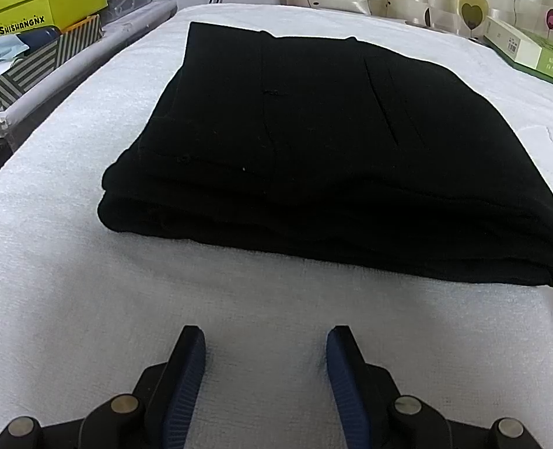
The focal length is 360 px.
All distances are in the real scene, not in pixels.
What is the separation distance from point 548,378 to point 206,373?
0.451ft

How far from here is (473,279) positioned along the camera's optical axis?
0.14 metres

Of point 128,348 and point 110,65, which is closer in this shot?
point 128,348

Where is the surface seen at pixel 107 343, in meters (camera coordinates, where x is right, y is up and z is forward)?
(-0.062, -0.043, 0.116)

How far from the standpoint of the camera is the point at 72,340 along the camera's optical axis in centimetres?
11.5

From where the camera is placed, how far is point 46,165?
0.19m

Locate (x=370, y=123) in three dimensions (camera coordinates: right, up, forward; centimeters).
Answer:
(3.9, 4.2, 14.2)

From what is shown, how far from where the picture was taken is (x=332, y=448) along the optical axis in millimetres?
96

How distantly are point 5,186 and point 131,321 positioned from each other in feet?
0.45

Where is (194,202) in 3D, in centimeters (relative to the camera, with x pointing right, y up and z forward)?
(-2.8, 0.8, 12.2)

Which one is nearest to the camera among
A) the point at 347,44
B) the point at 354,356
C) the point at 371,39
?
the point at 354,356

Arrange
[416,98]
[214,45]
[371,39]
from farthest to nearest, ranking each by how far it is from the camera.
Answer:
[371,39] > [214,45] > [416,98]

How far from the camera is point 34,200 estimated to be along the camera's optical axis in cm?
16.5

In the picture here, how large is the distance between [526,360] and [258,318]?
0.11 m

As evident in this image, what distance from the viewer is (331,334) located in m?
0.11

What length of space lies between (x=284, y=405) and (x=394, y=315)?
0.05m

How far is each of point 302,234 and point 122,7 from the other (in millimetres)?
597

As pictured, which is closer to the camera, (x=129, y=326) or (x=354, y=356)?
(x=354, y=356)

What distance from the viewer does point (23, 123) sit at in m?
0.30

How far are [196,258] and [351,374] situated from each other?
0.08 m

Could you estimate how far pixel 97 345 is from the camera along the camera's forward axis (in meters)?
0.12

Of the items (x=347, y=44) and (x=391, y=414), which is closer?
(x=391, y=414)

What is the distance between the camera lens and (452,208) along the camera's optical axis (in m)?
0.11
